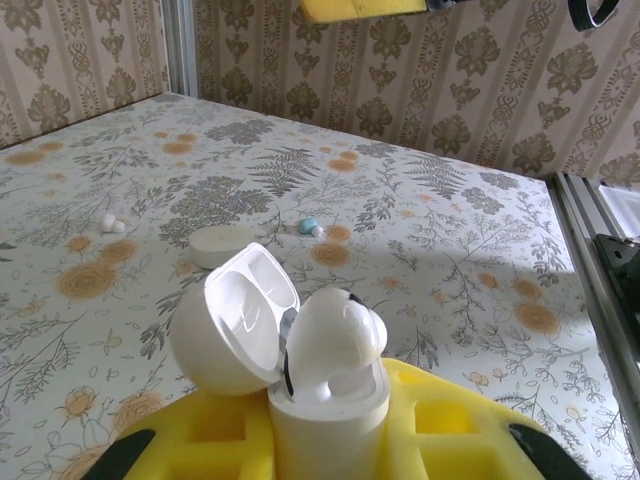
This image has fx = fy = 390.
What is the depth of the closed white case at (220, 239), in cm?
37.0
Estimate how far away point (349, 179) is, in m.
0.543
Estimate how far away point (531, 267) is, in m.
0.422
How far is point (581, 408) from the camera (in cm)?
28.4
